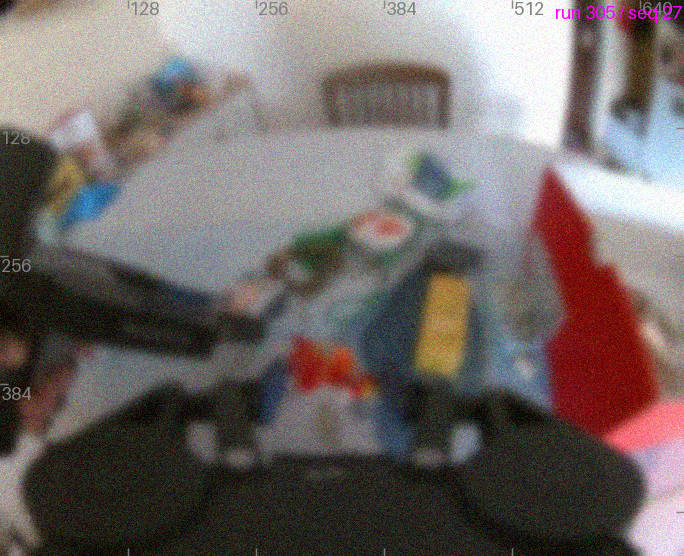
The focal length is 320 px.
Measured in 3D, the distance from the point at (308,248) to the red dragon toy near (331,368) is 200 millimetres.
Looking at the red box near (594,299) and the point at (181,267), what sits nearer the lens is the red box near (594,299).
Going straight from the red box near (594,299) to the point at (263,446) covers 241 millimetres.
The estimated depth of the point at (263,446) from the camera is 204 millimetres.
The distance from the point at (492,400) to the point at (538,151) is 540 millimetres.
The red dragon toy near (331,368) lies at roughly 135 millimetres from the camera.
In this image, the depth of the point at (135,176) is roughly 617 millimetres.
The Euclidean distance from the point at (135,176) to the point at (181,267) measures 469 millimetres.
